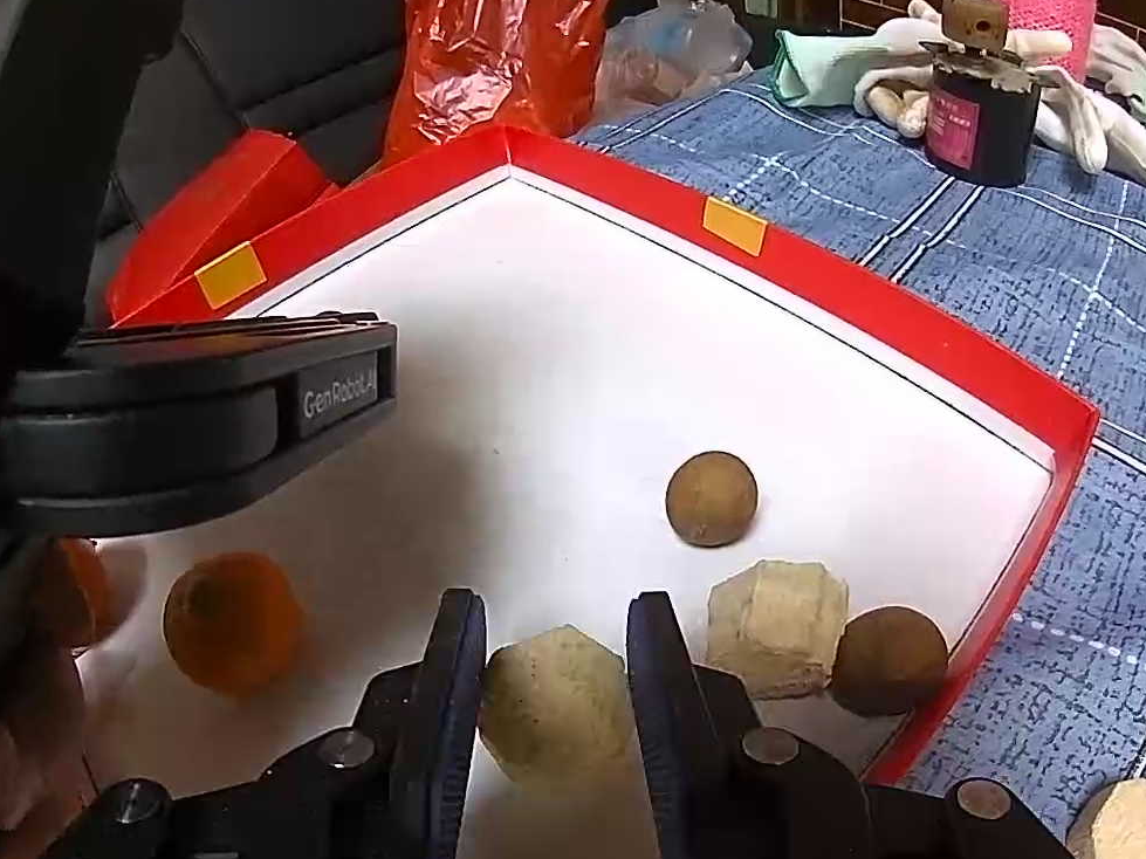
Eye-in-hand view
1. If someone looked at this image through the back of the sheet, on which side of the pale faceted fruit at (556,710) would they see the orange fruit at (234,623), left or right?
Right.
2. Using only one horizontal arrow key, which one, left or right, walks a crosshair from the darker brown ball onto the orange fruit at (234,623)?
Left.
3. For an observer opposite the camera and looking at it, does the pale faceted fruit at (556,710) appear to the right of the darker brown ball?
Yes.
